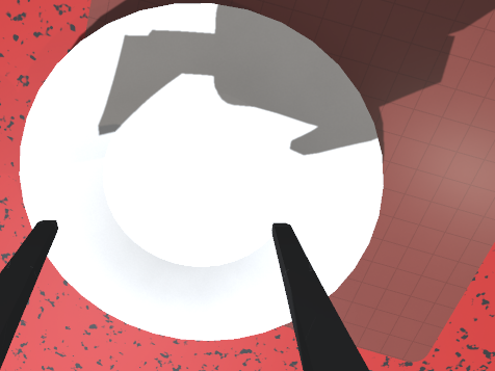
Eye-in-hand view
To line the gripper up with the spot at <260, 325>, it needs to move 44 mm to the right.
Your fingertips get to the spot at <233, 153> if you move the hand 29 mm to the right, 6 mm up and 40 mm forward.
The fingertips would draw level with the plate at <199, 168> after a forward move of 39 mm.
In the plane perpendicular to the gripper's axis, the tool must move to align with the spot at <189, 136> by 9 mm to the right and 13 mm up.
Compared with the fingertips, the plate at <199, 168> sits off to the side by 13 mm to the right.
